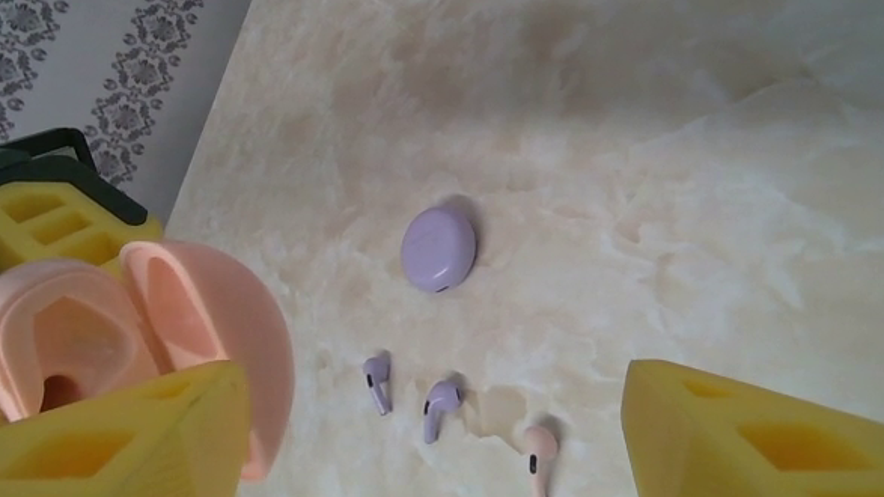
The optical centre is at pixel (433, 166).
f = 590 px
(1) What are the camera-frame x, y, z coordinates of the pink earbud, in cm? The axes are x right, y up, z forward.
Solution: (4.6, -12.7, 25.6)
